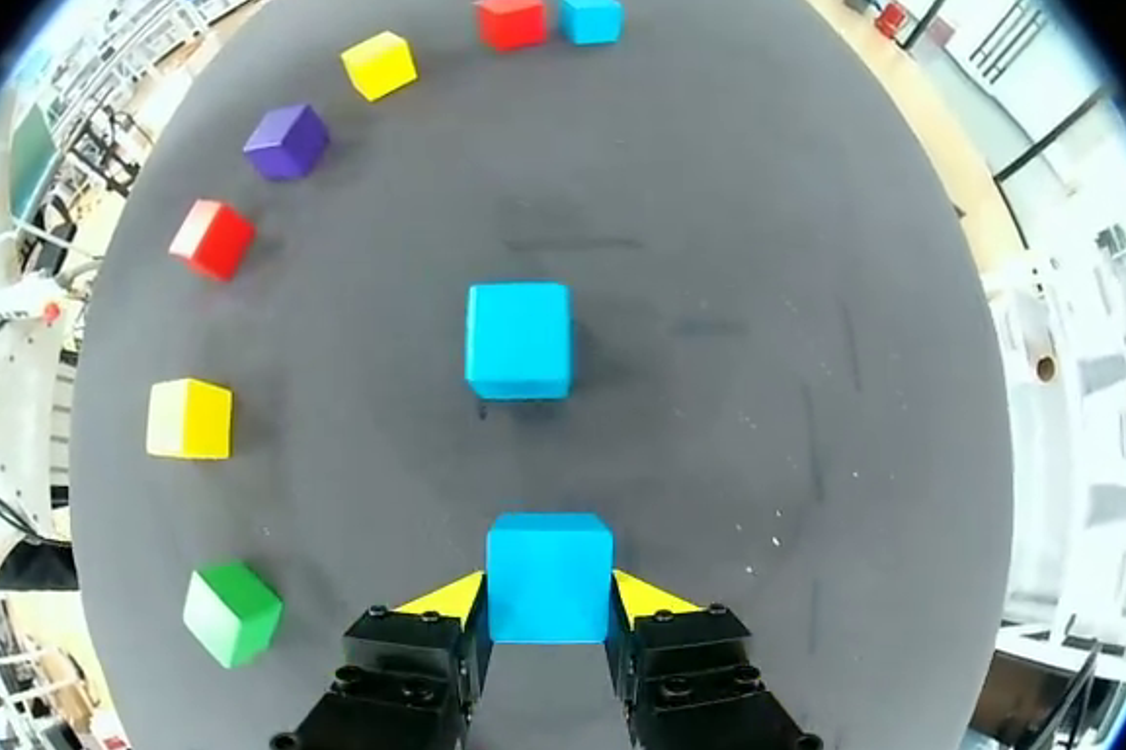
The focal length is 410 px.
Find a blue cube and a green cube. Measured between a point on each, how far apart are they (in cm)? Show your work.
Blue cube: at (547, 559), depth ≈ 9.2 cm
Green cube: at (231, 612), depth ≈ 10.2 cm
Difference in the image plane ≈ 12.2 cm
Depth difference = 10.2 - 9.2 = 1.0 cm
Distance = √(difference in the image plane² + depth difference²) = √(12.2² + 1.0²) = 12.2 cm
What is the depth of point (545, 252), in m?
0.151
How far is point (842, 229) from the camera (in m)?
0.160
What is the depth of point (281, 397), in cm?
14.1
